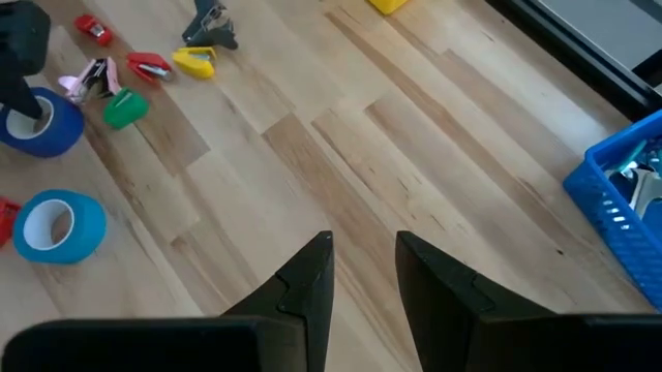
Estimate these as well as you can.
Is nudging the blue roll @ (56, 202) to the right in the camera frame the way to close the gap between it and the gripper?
Yes.
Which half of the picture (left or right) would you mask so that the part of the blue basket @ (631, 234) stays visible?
Left.
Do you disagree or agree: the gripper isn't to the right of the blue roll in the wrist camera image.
Disagree.
